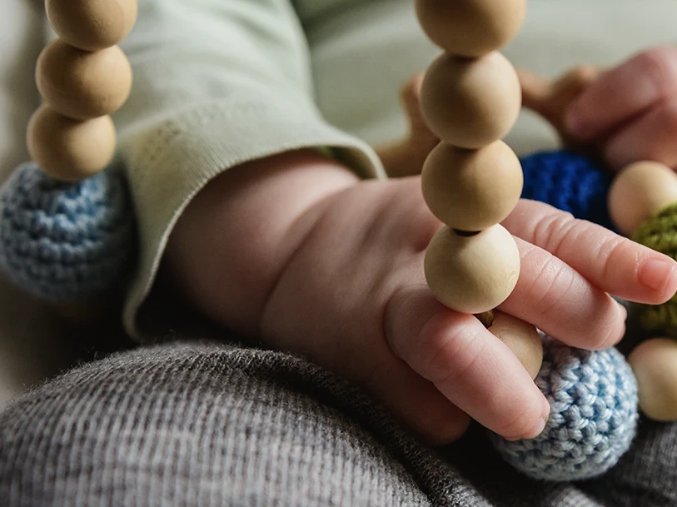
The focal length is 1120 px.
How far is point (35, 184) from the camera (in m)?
0.253
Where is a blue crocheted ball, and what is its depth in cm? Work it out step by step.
Position in the image: (579, 415)
Endpoints: (544, 479), (614, 349)
Size in the image = sqrt((614 - 544)**2 + (479 - 349)**2) = 148 px
Actual size ~ 2.9 cm
Depth = focal length * actual size / size in the image = 1120 * 2.9 / 148 = 21.9 cm
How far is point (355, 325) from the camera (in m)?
0.226
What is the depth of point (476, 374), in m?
0.200
